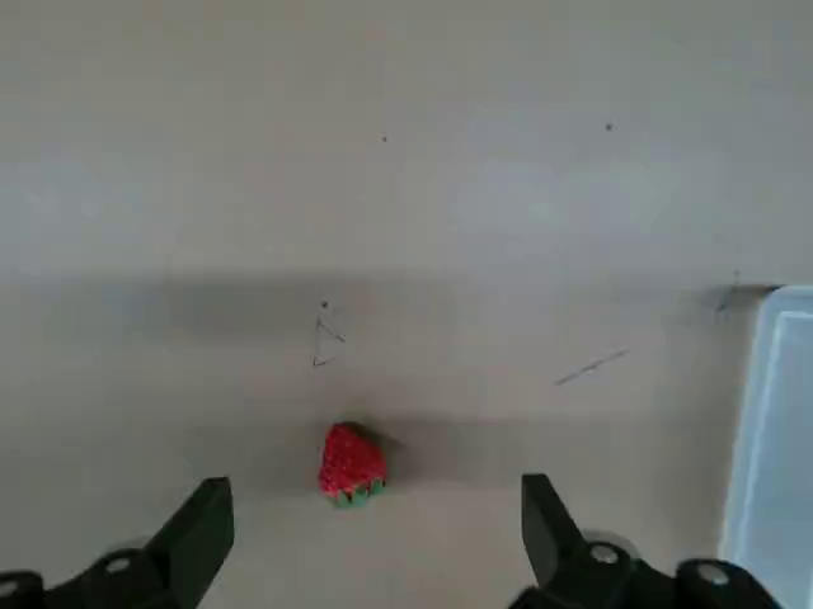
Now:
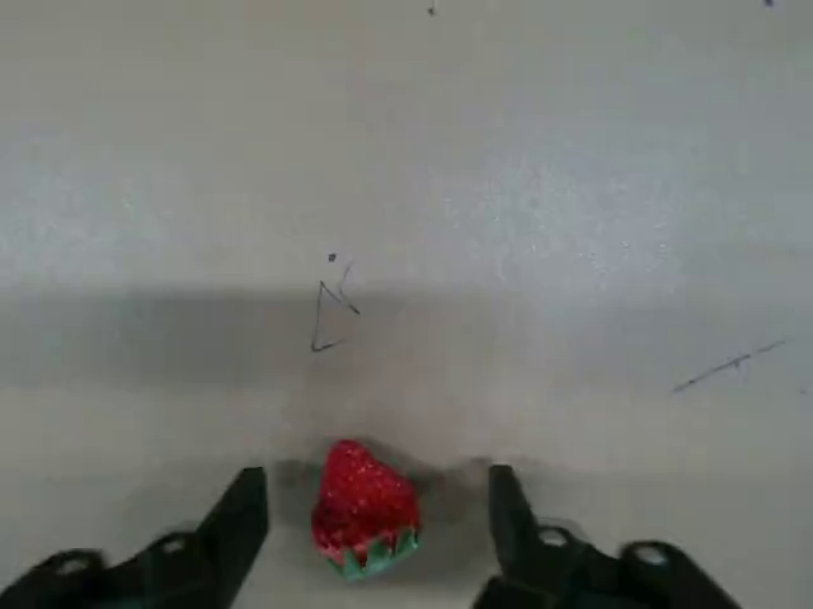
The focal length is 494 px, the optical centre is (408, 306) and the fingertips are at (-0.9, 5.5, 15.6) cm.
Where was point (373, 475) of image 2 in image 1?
[357, 447]
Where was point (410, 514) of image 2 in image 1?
[380, 470]
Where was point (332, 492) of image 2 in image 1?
[329, 457]
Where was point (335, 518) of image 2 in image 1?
[332, 472]
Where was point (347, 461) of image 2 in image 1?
[339, 438]
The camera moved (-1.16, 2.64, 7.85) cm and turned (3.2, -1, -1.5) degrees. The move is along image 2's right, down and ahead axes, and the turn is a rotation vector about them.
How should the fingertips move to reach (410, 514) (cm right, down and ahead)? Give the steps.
In image 1: (380, 470)
Lens distortion: small
With the camera's turn undone = (380, 470) rotated by (-3.2, 1, 1.5) degrees = (383, 500)
Shift in x = 383 − 410 = -27 px
Pixels from centre = 383 − 408 = -25 px
Depth = (focal length × move right − pixels from centre × move ahead) / shift = (494 × (-1.16) − (-25) × 7.85) / (-27) = (-573.04 − (-196.25)) / (-27) = -376.79 / (-27) = 14.0 cm
Right of the camera = (x − centre x) × depth / focal length = (410 − 408) × 14.0 / 494 = 0.1 cm
Down from the camera = (y − centre y) × depth / focal length = (514 − 306) × 14.0 / 494 = 5.9 cm
From the fingertips = (right, down, depth) − fingertips = (0.1, 5.9, 14.0) − (-0.9, 5.5, 15.6) = (1.0, 0.4, -1.6) cm
Between the fingers? yes
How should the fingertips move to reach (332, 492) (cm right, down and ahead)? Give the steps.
In image 1: (329, 457)
Lens distortion: small
With the camera's turn undone = (329, 457) rotated by (-3.2, 1, 1.5) degrees = (332, 485)
Shift in y = 485 − 492 = -7 px, too small to triangulate
Depth by eye ≈ 14.3 cm
Right of the camera = (x − centre x) × depth / focal length = (332 − 408) × 14.3 / 494 = -2.2 cm
Down from the camera = (y − centre y) × depth / focal length = (492 − 306) × 14.3 / 494 = 5.4 cm
From the fingertips = (right, down, depth) − fingertips = (-2.2, 5.4, 14.3) − (-0.9, 5.5, 15.6) = (-1.3, -0.1, -1.3) cm
Between the fingers? yes
